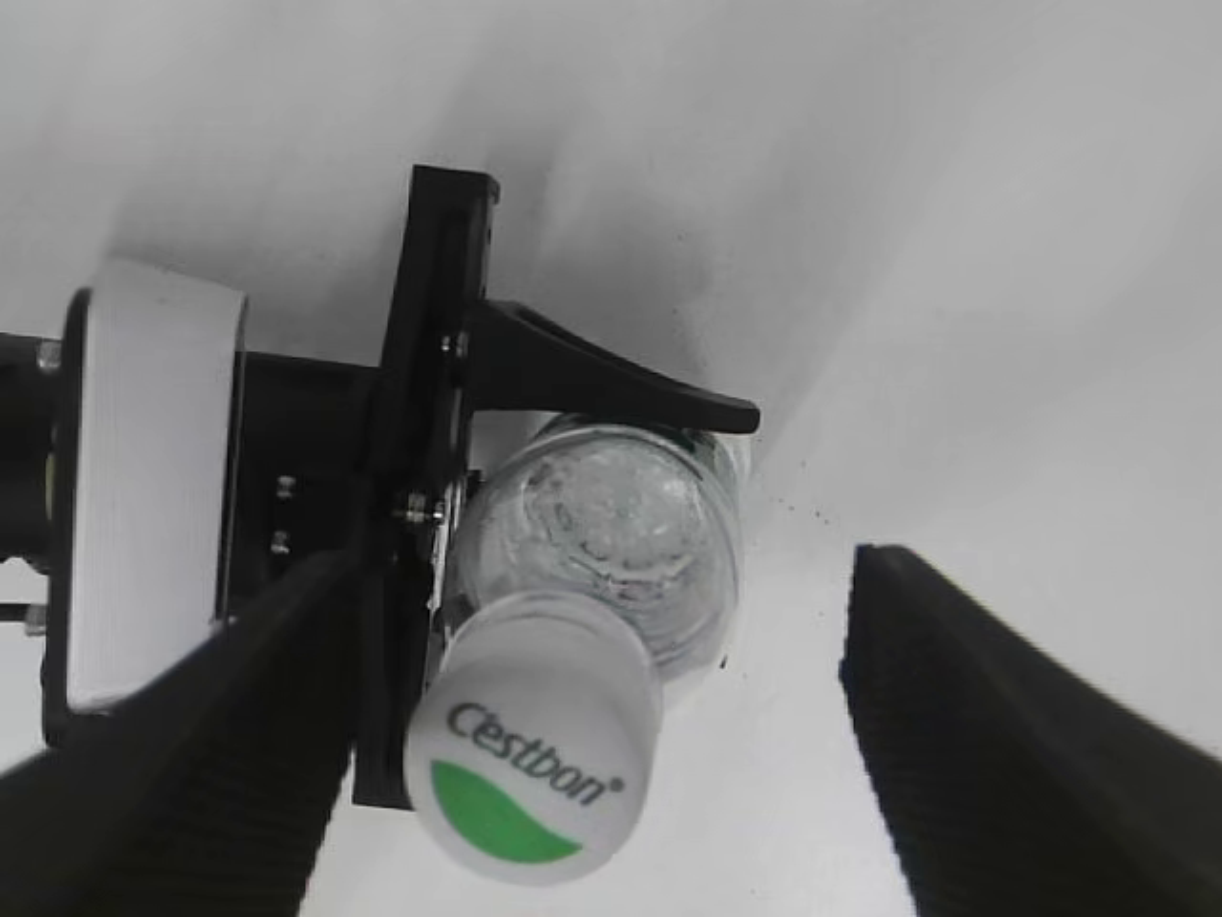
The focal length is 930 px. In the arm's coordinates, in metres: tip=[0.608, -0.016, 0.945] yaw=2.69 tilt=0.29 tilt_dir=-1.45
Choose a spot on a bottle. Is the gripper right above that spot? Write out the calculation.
Bottle: pixel (613, 535)
Spot straight below the gripper: (653, 491)
Gap right in the picture ≈ -0.007 m
Gap up in the picture ≈ -0.008 m
Picture right, in the arm's axes = (cos(yaw), sin(yaw)) = (cos(2.69), sin(2.69)) = (-0.900, 0.436)
Picture up, in the arm's axes = (-sin(yaw), cos(yaw)) = (-0.436, -0.900)
Move = gap right · picture right + gap up · picture up = -0.007 · (-0.900, 0.436) + (-0.008) · (-0.436, -0.900) = (0.010, 0.004) m
New position = tip + move = (0.608, -0.016) + (0.010, 0.004) = (0.618, -0.012) m
Length of the move = √(0.010² + 0.004²) = 0.011 m
Lined up (within 0.02 m)? 0.011 < 0.02, so yes
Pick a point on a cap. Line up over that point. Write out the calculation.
Cap: pixel (533, 761)
Spot straight below the gripper: (653, 491)
Gap right in the picture ≈ -0.009 m
Gap up in the picture ≈ -0.016 m
Picture right, in the arm's axes = (cos(yaw), sin(yaw)) = (cos(2.69), sin(2.69)) = (-0.900, 0.436)
Picture up, in the arm's axes = (-sin(yaw), cos(yaw)) = (-0.436, -0.900)
Move = gap right · picture right + gap up · picture up = -0.009 · (-0.900, 0.436) + (-0.016) · (-0.436, -0.900) = (0.015, 0.010) m
New position = tip + move = (0.608, -0.016) + (0.015, 0.010) = (0.623, -0.006) m
Length of the move = √(0.015² + 0.010²) = 0.018 m
Lined up before moving (within 0.02 m)? 0.018 < 0.02, so yes
